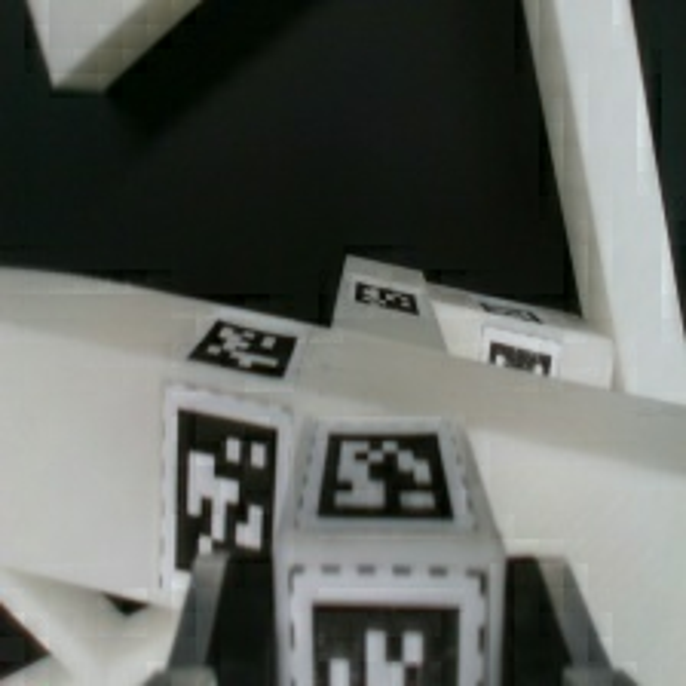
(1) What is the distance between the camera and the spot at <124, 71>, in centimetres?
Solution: 18.2 cm
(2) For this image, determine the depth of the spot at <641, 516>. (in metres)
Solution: 0.098 m
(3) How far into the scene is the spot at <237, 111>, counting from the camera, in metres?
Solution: 0.182 m
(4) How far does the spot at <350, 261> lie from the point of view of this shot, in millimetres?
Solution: 169 mm
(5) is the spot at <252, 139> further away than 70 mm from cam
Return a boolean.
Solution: true
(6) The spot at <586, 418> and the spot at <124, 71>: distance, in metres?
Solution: 0.169 m
